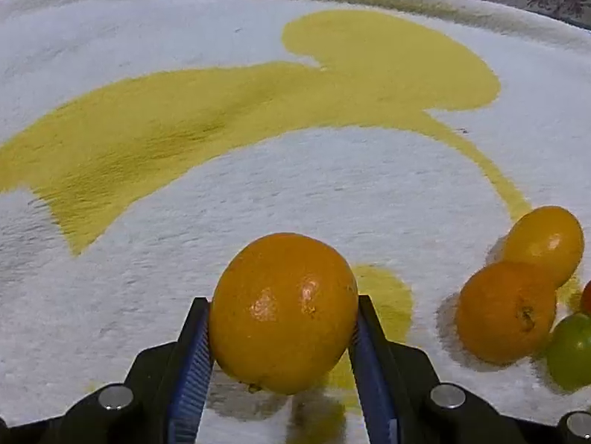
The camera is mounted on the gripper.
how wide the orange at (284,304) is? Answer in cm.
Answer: 3.5 cm
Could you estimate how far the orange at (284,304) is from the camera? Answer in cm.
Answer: 10.1 cm
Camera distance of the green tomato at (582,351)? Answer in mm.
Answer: 135 mm
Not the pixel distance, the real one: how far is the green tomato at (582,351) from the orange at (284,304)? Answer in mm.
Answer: 121 mm
